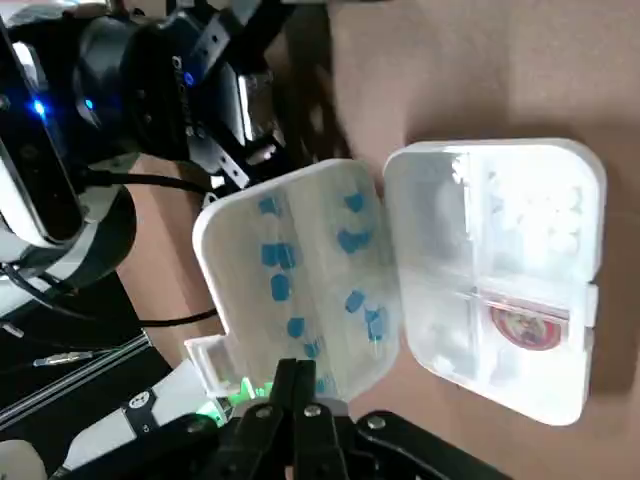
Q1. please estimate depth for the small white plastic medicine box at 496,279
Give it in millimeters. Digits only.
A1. 146

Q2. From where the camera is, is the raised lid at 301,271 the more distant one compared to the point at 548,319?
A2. Yes.

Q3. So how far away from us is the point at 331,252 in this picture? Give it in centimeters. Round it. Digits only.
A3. 17

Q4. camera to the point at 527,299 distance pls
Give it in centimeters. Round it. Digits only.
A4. 14

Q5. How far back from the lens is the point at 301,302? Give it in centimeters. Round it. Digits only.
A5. 17

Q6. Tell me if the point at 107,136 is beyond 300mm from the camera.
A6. No.

